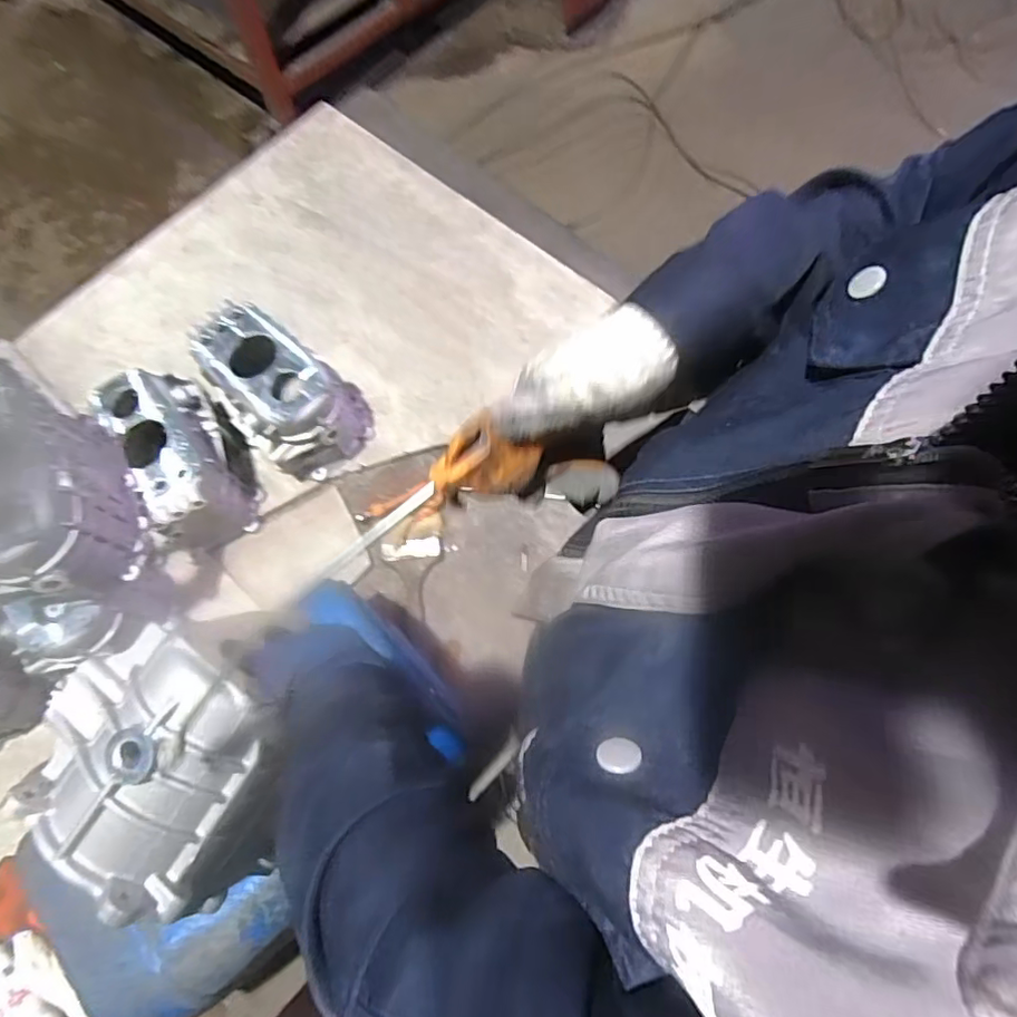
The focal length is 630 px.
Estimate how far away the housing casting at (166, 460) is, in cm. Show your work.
Endpoints: (130, 369), (218, 547)
Physical size ≈ 31.1 cm
Apparent size = sqrt((218 - 130)^2 + (547 - 369)^2) = 199 px
Distance = focal length * physical size / apparent size = 630 * 31.1 / 199 = 98.5 cm
